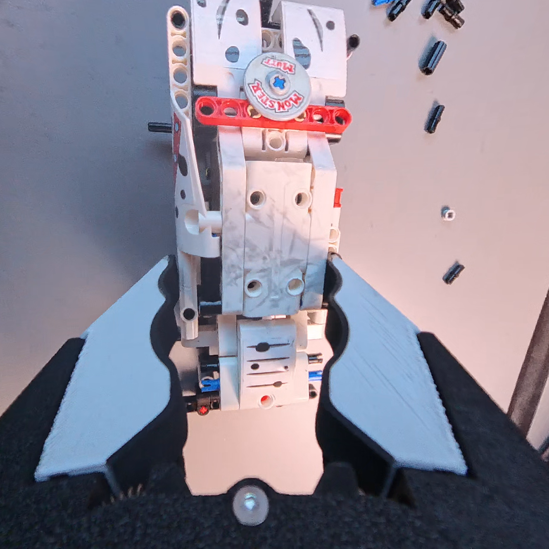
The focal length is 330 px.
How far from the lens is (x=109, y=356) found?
0.081 meters

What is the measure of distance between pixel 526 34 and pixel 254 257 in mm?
246

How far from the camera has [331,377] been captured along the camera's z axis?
78mm

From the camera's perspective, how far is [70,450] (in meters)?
0.059

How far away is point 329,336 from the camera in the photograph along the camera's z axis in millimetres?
110

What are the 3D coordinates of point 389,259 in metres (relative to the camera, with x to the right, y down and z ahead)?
(0.078, -0.008, 0.234)

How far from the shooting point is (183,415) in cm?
7.3

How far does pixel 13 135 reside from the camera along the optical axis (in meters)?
0.163

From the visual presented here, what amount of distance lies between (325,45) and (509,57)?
175 millimetres

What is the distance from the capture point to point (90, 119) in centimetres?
17.1

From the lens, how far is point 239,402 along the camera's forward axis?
14.1cm

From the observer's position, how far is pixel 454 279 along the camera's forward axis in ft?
0.804

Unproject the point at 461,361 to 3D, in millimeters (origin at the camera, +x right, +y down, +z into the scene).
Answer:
(146, 70, 268)

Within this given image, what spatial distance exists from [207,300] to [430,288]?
180 millimetres

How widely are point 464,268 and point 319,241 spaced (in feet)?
0.551

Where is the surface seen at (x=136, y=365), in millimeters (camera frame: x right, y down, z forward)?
(-34, 23, 78)

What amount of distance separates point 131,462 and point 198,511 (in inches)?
0.79

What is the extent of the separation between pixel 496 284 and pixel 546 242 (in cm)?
5.0
